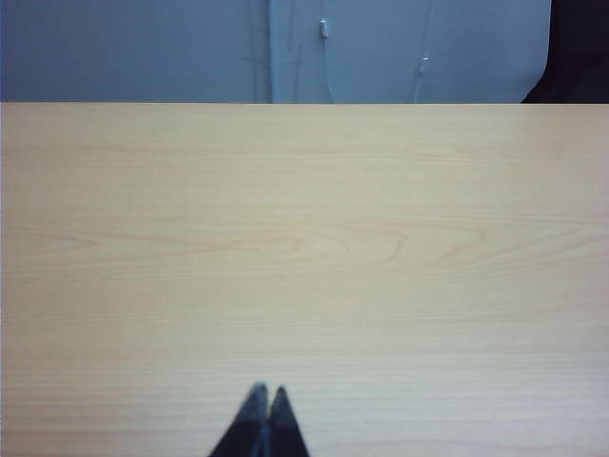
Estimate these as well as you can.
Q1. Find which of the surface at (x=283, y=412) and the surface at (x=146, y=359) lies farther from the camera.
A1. Farther: the surface at (x=146, y=359)

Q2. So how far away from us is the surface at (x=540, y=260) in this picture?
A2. It's roughly 36.4 centimeters from the lens.

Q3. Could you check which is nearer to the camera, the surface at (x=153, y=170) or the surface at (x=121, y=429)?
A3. It looks like the surface at (x=121, y=429) is nearer.

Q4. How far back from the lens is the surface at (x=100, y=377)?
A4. It's 25.9 centimeters away.

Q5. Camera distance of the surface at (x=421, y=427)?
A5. 23.7 centimeters, roughly.

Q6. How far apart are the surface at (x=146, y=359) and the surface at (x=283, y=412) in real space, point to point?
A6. I'd say 21.2 centimeters.

